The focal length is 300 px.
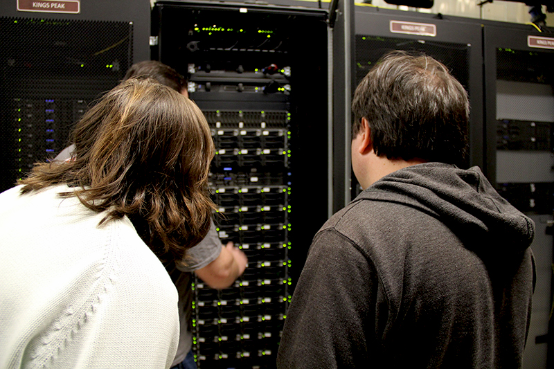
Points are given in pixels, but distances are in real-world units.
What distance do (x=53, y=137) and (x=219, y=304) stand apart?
1233 mm

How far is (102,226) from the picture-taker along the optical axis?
21.6 inches

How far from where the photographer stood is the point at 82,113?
55.1 inches

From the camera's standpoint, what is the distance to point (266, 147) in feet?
5.94

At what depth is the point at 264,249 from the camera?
1.82m

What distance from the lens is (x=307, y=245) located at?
1787 millimetres

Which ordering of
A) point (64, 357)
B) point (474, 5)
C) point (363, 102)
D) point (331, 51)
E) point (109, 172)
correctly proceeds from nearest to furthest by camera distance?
point (64, 357), point (109, 172), point (363, 102), point (331, 51), point (474, 5)

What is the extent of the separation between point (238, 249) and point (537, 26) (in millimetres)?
2185

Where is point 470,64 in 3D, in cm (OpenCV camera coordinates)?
(103, -64, 159)

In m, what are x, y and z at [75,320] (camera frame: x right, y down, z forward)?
(-0.33, 0.22, 0.49)

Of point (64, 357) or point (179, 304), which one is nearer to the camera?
point (64, 357)

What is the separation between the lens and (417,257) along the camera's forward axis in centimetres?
66

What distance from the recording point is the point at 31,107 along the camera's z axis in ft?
4.49

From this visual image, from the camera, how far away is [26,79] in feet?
4.47

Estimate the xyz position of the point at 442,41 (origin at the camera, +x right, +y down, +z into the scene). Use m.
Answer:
(0.86, -0.75, 1.56)

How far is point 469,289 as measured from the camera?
2.19 ft

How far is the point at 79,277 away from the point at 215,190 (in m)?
1.29

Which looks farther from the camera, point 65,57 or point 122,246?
point 65,57

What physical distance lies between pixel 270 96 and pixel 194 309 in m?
1.36

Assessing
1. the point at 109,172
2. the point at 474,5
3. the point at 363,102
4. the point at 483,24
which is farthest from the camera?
the point at 474,5

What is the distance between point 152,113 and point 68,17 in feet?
3.69

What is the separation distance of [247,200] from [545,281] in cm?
184

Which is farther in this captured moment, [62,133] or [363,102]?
[62,133]
